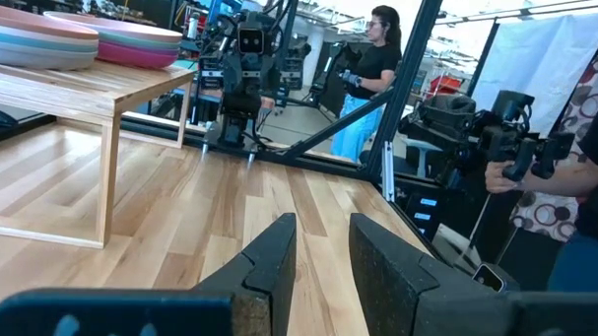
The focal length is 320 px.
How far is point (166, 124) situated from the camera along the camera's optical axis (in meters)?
0.777

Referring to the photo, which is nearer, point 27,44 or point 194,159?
point 27,44

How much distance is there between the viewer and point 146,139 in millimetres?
698

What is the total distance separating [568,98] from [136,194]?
7.965ft

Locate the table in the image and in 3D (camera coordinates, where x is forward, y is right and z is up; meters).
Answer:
(128, 87), at (0.358, -0.192, 0.091)

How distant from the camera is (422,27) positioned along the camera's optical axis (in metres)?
0.702

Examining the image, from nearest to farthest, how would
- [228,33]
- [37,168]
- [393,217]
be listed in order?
[37,168]
[228,33]
[393,217]

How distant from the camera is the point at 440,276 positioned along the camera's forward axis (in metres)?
0.064

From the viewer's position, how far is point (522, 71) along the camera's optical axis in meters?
2.248

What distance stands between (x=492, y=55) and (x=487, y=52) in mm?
58

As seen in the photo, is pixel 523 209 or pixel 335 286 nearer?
pixel 335 286

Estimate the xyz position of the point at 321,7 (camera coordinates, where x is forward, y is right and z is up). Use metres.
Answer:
(3.670, 0.259, 1.843)

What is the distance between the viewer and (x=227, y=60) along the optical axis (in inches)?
21.18

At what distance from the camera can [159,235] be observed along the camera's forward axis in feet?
1.304

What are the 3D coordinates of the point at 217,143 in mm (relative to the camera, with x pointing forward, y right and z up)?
(743, -191, 57)

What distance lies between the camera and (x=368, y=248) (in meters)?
0.084

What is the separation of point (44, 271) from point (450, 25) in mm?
4069

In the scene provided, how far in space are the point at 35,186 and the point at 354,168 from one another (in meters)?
0.657
